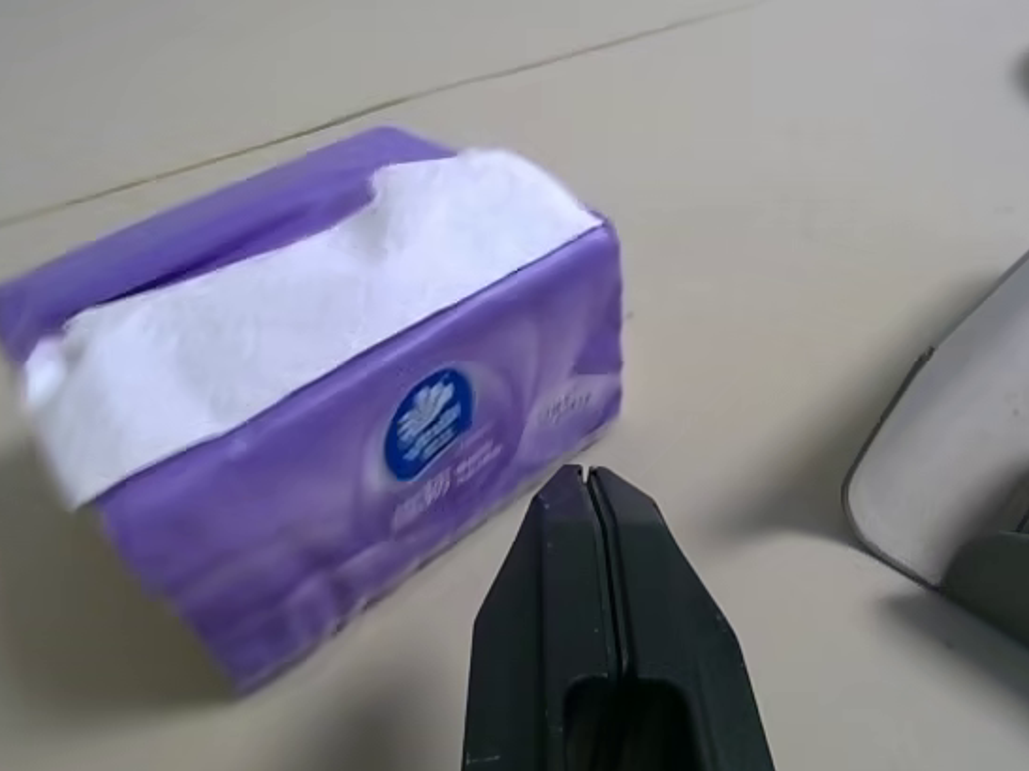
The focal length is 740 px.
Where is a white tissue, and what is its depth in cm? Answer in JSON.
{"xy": [151, 375], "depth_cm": 13.4}
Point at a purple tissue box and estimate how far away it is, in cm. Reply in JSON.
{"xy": [273, 527], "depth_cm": 13.6}
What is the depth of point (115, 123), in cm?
38.8
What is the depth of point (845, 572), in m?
0.172
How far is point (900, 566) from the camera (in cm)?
17.1
